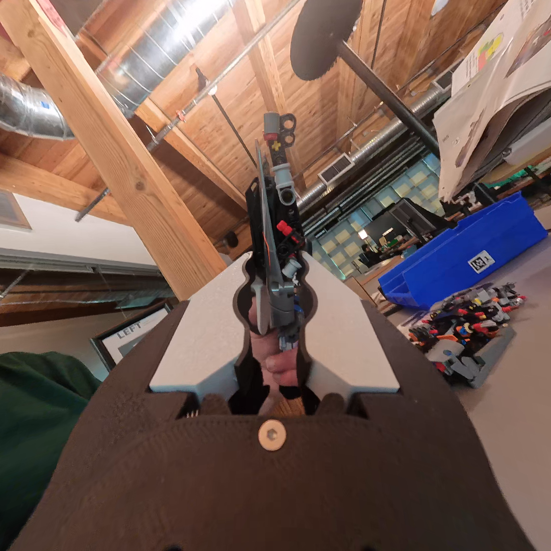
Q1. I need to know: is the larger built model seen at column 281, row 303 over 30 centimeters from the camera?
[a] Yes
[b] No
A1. b

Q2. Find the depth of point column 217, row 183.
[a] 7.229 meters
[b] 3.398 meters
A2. b

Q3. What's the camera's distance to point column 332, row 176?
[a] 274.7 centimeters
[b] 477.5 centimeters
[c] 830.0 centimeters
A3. b

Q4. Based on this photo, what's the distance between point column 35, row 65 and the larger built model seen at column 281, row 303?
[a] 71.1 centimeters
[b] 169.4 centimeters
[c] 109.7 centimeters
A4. b

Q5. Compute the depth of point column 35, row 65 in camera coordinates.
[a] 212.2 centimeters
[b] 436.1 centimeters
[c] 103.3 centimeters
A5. c

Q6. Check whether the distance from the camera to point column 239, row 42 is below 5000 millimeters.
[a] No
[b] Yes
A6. b

